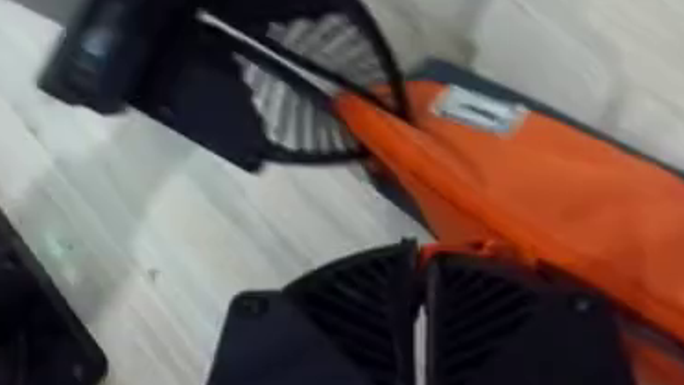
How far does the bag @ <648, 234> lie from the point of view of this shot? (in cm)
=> Around 22.3 cm.
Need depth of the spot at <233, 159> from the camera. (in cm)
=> Around 26.0 cm.
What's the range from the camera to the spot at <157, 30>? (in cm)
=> Around 23.7 cm.
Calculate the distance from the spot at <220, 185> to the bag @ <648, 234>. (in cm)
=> Around 26.5 cm.
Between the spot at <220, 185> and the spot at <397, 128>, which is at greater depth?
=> The spot at <220, 185>.
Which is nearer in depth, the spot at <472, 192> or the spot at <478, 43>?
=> The spot at <472, 192>.
